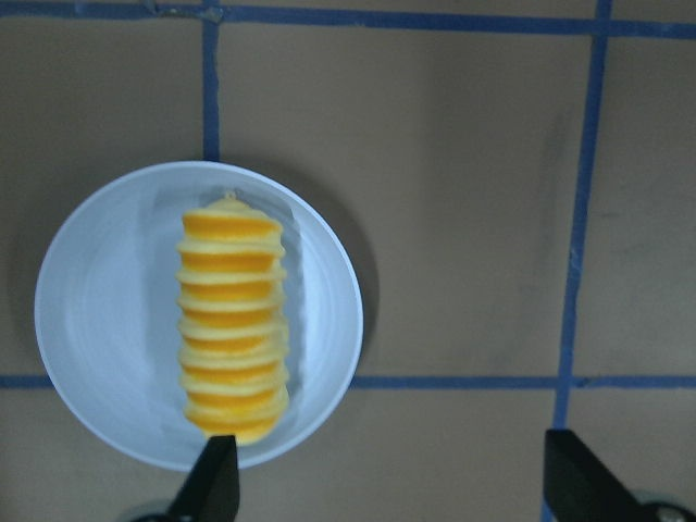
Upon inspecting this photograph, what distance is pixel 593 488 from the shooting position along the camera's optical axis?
0.12m

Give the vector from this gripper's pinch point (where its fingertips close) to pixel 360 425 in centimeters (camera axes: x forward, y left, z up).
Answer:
(19.5, 0.4, -5.7)

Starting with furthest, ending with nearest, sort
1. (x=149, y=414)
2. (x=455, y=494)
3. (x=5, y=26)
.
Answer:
(x=455, y=494) > (x=149, y=414) > (x=5, y=26)

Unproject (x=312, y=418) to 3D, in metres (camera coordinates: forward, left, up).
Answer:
(0.328, 0.024, -0.101)

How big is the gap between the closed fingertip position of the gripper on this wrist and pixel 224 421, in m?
0.17

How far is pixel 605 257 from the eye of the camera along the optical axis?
339 mm

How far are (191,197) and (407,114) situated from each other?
0.14m

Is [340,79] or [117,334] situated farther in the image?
[117,334]

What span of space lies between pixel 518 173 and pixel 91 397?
0.31m

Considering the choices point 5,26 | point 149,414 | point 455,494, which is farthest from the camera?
point 455,494

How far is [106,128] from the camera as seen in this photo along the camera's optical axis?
0.31 meters

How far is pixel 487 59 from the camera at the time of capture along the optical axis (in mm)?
310

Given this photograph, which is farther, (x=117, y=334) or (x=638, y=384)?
(x=638, y=384)

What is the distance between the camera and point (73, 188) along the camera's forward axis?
1.026 ft

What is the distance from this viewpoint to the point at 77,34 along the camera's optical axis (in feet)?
0.97

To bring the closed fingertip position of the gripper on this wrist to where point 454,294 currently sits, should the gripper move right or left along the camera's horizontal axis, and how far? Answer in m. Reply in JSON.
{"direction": "right", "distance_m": 0.058}

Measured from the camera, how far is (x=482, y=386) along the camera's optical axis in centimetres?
35.3

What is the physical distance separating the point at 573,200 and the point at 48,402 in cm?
37.5

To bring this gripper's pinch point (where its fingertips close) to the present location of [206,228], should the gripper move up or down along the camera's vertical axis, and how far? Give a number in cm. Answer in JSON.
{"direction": "up", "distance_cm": 7.7}

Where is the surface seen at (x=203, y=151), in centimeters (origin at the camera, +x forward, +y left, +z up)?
(31.3, 9.0, 6.9)

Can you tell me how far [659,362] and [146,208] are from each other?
36.5 cm

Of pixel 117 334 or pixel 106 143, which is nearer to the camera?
pixel 106 143

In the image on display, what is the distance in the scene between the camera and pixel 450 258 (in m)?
0.33

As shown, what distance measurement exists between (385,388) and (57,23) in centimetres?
30.5

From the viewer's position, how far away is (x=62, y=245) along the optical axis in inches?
11.86

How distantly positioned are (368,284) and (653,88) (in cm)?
22.0

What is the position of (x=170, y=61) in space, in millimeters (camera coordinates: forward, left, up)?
(300, 107, 120)
